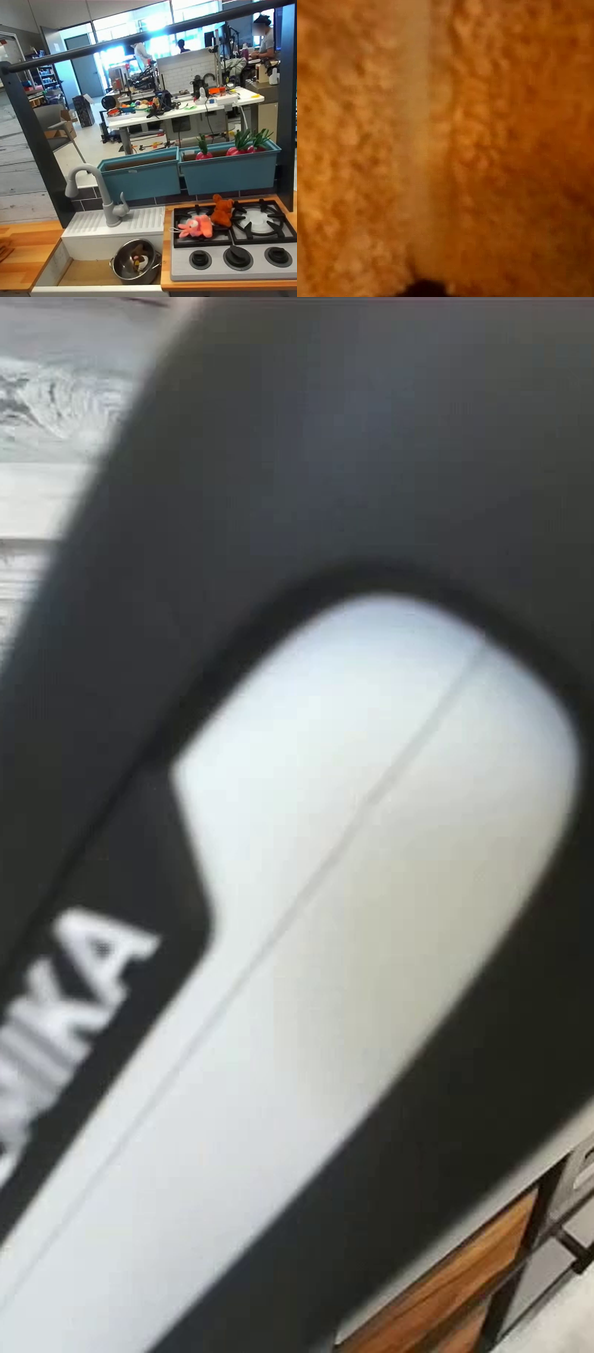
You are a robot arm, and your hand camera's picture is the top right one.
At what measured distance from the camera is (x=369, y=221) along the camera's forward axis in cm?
11.0

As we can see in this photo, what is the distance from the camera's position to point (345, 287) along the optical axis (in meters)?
0.114

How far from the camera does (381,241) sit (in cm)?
11.3

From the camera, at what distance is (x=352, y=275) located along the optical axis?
114mm

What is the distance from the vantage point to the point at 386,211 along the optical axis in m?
0.110
